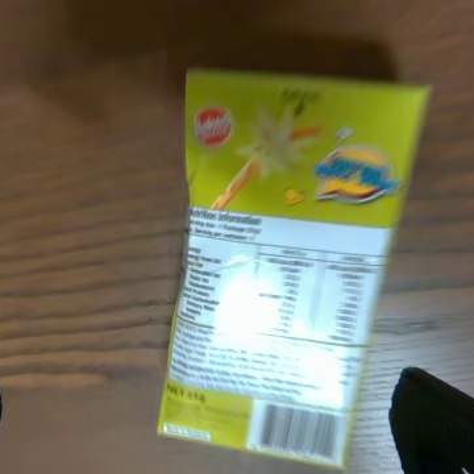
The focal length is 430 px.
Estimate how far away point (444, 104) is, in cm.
16.0
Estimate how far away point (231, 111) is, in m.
0.15
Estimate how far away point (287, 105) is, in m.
0.14
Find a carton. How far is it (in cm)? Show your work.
Position in the image: (286, 263)
Opposite edges: (184, 261), (381, 277)
Apparent size = sqrt((381 - 184)**2 + (277 - 261)**2) = 198 px
Actual size ~ 7.1 cm
Depth = focal length * actual size / apparent size = 430 * 7.1 / 198 = 15.4 cm
